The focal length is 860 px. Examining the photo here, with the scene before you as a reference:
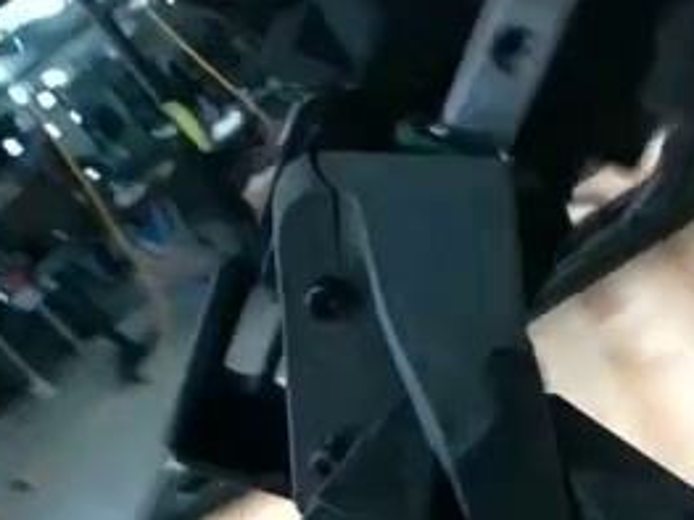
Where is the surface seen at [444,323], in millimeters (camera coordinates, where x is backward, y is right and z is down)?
(-102, 12, 8)

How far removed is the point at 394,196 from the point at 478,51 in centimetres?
2.6

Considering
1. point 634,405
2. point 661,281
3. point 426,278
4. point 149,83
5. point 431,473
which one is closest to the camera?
point 431,473

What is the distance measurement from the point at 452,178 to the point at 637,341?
464 mm

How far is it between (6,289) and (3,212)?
15.67 inches

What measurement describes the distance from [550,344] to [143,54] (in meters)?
3.990

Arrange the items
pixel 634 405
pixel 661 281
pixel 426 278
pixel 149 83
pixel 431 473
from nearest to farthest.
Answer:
pixel 431 473, pixel 426 278, pixel 634 405, pixel 661 281, pixel 149 83

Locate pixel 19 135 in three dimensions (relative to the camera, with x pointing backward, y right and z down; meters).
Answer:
(-4.323, -1.606, -0.609)

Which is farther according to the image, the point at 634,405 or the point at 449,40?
the point at 634,405

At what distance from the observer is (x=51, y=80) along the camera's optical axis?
14.024ft

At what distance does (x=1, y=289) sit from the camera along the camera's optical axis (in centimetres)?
447.7

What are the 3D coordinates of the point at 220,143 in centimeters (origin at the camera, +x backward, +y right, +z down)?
(-440.8, -63.6, -58.7)

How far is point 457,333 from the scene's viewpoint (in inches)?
3.97

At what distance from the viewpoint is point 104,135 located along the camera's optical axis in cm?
433.5

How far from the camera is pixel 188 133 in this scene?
4392 mm

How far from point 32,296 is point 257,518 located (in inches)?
163.11

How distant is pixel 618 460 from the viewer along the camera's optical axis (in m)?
0.082

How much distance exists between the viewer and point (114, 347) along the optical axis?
4.646 meters

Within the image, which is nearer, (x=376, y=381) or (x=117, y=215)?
(x=376, y=381)

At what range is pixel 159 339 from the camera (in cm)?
461.3

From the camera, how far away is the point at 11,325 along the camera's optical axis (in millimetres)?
4557

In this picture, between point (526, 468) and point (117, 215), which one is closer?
point (526, 468)
